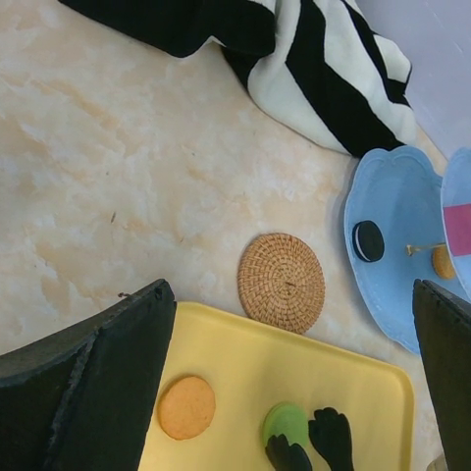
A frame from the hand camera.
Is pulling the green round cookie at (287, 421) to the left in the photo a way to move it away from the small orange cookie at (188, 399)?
no
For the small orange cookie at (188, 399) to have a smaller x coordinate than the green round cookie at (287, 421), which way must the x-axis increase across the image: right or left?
right
